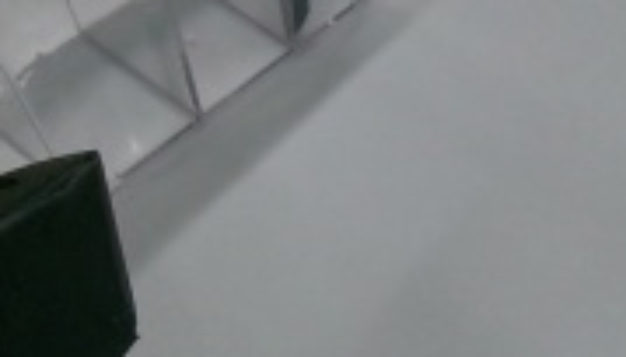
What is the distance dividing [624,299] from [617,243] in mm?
19

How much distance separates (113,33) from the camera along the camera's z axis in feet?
0.67

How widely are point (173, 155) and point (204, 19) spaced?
0.04 meters

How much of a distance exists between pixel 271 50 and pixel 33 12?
0.284 feet

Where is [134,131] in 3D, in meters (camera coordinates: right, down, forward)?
(-0.050, -0.013, 0.234)

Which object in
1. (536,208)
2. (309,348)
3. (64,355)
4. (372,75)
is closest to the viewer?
(64,355)

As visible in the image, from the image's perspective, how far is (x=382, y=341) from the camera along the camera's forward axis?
0.659ft

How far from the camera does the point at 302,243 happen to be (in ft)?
0.73

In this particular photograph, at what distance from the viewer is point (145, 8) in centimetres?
20.7

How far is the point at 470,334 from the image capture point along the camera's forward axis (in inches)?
7.87

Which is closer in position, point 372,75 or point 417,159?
point 417,159

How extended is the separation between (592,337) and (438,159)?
0.07 meters

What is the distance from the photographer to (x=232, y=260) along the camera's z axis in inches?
8.64

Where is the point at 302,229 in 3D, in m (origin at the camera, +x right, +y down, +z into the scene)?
(-0.002, 0.015, 0.224)

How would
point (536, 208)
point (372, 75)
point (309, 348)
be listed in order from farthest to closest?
point (372, 75) → point (536, 208) → point (309, 348)

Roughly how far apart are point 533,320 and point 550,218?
0.116 feet

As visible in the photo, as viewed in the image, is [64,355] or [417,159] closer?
[64,355]

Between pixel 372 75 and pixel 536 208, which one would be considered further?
pixel 372 75

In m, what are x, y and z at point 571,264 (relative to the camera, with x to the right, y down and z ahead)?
(0.075, 0.025, 0.211)

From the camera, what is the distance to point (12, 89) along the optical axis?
0.658 feet

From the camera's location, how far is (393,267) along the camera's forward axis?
0.703 feet

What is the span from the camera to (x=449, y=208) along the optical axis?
8.88 inches

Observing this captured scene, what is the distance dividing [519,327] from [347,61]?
0.11 metres
